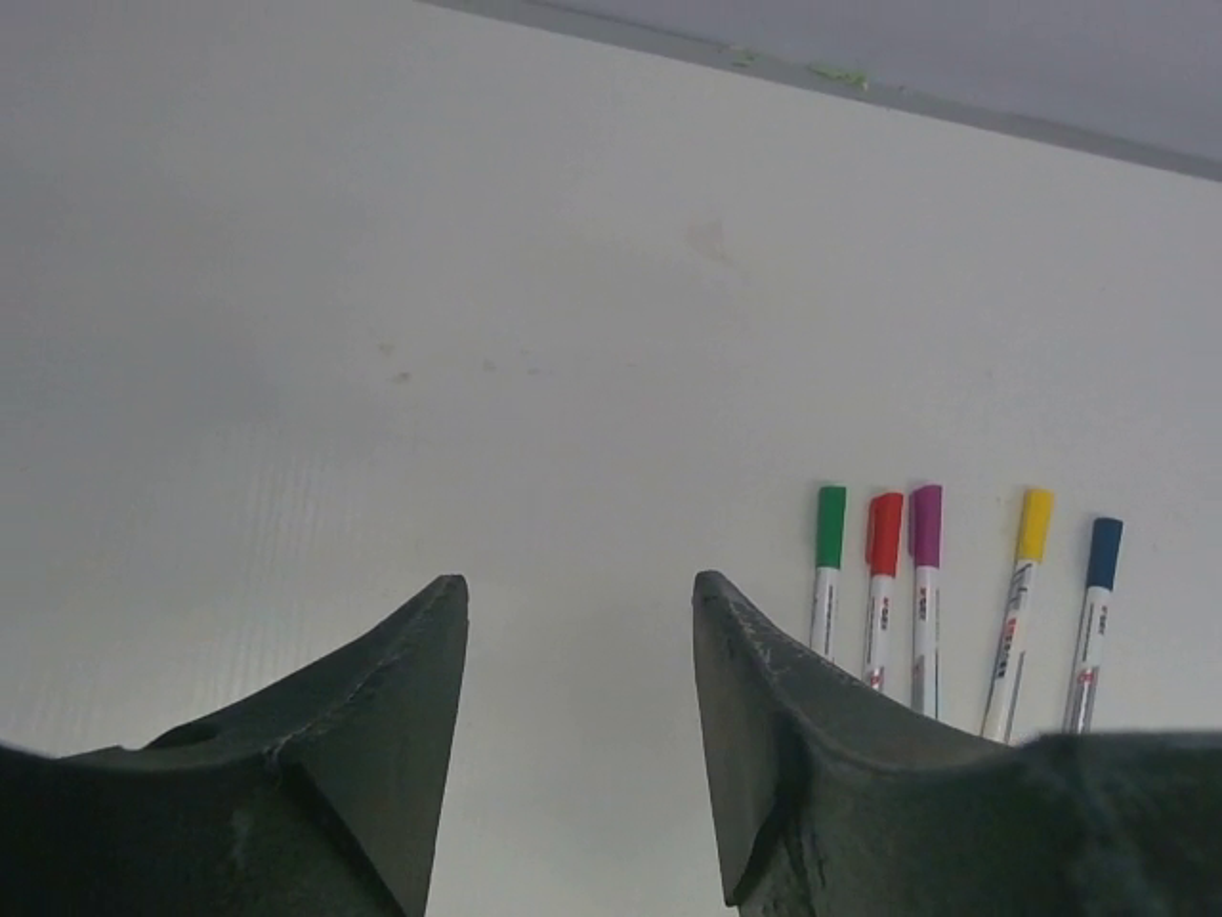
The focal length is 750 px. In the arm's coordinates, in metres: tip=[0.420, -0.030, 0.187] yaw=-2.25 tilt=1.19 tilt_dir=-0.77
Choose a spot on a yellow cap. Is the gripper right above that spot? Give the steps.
Yellow cap: at (1037, 505)
Where the gripper would land: (505, 664)
Gap right in the image ~ 0.264 m
Gap up in the image ~ 0.082 m
Image right, in the arm's axes = (cos(yaw), sin(yaw)) = (cos(-2.25), sin(-2.25)) = (-0.628, -0.778)
Image up, in the arm's axes = (-sin(yaw), cos(yaw)) = (0.778, -0.628)
Move = gap right * image right + gap up * image up = 0.264 * (-0.628, -0.778) + 0.082 * (0.778, -0.628) = (-0.102, -0.257) m
Target = tip + move = (0.420, -0.030) + (-0.102, -0.257) = (0.318, -0.287) m
Distance to move = sqrt((-0.102)**2 + (-0.257)**2) = 0.277 m
Lined up (within 0.02 m)? 0.277 >= 0.02, so no
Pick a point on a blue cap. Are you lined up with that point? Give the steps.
Blue cap: at (1104, 535)
Where the gripper would land: (505, 664)
Gap right in the image ~ 0.308 m
Gap up in the image ~ 0.070 m
Image right, in the arm's axes = (cos(yaw), sin(yaw)) = (cos(-2.25), sin(-2.25)) = (-0.628, -0.778)
Image up, in the arm's axes = (-sin(yaw), cos(yaw)) = (0.778, -0.628)
Move = gap right * image right + gap up * image up = 0.308 * (-0.628, -0.778) + 0.070 * (0.778, -0.628) = (-0.139, -0.284) m
Target = tip + move = (0.420, -0.030) + (-0.139, -0.284) = (0.281, -0.314) m
Distance to move = sqrt((-0.139)**2 + (-0.284)**2) = 0.316 m
Lined up (within 0.02 m)? 0.316 >= 0.02, so no
